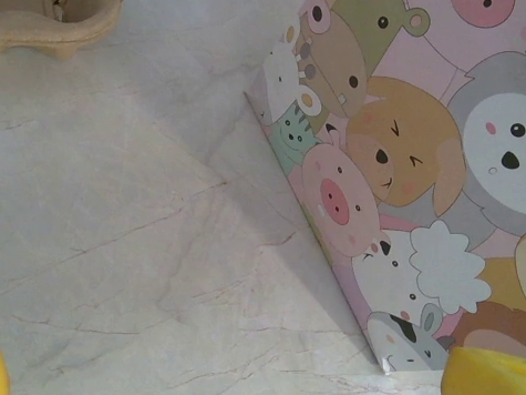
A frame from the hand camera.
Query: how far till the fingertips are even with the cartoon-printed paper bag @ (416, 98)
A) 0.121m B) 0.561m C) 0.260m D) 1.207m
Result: A) 0.121m
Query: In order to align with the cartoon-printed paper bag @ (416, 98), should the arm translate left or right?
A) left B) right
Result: B) right
